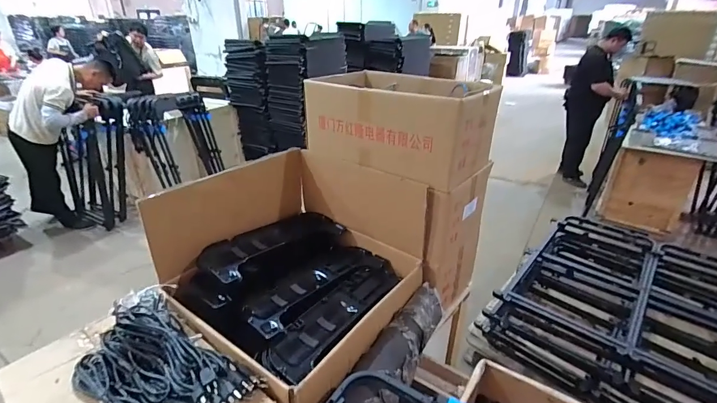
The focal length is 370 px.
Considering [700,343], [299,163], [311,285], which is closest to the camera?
[311,285]

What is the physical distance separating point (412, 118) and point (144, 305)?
0.853 metres

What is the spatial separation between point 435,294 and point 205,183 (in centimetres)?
76.6

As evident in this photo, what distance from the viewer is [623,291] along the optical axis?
1.866 meters

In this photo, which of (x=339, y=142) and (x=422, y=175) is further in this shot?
(x=339, y=142)

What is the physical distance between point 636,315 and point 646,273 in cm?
52.6

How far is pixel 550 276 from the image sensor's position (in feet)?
6.868

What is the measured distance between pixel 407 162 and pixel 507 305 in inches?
44.92

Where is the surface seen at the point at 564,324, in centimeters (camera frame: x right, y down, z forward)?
(92.9, 55.4, 164.3)

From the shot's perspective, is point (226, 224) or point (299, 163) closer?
point (226, 224)

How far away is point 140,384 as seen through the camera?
751 millimetres

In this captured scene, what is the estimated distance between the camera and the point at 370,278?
1.148m

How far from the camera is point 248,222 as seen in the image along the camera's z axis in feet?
4.050

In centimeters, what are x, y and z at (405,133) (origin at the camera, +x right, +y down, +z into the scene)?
(13.4, -19.5, 104.5)

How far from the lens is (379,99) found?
1.069 meters

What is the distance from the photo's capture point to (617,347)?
1511 mm

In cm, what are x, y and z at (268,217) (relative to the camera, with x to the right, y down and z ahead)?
(-31.8, 5.7, 129.5)

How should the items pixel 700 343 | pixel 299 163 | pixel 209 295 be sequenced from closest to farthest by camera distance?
pixel 209 295, pixel 299 163, pixel 700 343

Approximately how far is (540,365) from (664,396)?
446mm

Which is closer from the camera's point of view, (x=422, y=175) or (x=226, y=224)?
(x=422, y=175)

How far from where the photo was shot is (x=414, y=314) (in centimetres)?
104.3

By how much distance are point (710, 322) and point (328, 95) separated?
82.96 inches

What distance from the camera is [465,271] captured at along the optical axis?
1396mm
